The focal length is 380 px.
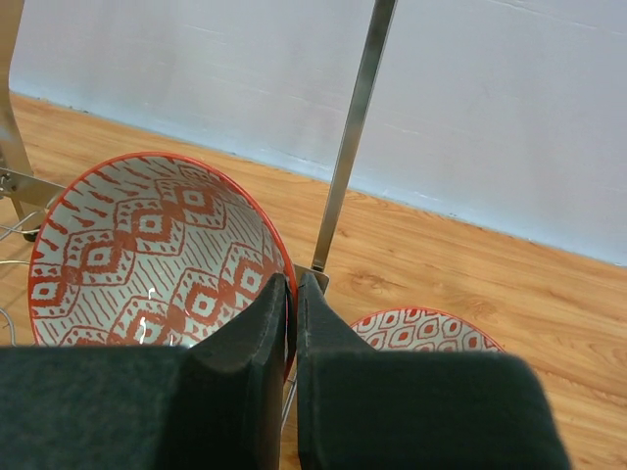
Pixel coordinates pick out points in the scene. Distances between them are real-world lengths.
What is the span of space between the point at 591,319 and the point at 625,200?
168 mm

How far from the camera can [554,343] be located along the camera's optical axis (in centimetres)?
37.0

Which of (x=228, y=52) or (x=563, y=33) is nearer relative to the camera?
(x=563, y=33)

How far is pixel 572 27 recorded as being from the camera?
368mm

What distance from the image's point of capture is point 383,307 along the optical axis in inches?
14.32

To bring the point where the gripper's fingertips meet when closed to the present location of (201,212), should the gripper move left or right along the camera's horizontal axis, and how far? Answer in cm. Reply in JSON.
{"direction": "left", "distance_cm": 4.2}

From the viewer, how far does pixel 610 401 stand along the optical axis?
1.088 ft

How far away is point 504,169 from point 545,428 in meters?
0.503

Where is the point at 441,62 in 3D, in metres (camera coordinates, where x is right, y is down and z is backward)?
(0.143, -0.186, -0.413)

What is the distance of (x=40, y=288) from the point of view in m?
0.158

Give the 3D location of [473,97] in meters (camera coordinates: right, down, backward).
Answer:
(0.184, -0.153, -0.428)

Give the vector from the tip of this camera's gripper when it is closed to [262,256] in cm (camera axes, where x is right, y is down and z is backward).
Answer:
(-1.5, -0.9, -1.8)

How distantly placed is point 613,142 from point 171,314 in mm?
496

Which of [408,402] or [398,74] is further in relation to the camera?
[398,74]

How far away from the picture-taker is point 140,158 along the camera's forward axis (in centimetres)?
14.8

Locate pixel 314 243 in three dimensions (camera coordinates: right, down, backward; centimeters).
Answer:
(0.5, 1.2, -41.4)

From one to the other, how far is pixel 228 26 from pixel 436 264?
0.361 m

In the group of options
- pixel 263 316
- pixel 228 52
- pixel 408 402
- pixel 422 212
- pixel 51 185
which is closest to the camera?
pixel 408 402

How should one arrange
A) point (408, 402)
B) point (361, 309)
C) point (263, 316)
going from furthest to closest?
point (361, 309), point (263, 316), point (408, 402)

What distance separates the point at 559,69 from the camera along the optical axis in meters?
0.392

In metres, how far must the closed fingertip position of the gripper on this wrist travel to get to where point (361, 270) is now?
0.255

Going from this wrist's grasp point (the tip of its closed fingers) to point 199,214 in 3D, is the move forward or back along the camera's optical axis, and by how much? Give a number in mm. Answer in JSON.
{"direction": "forward", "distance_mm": 20}

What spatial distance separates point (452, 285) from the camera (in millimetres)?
405

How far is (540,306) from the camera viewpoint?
40.5cm

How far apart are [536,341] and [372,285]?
167 mm

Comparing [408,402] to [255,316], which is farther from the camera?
[255,316]

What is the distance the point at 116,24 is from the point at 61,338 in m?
0.448
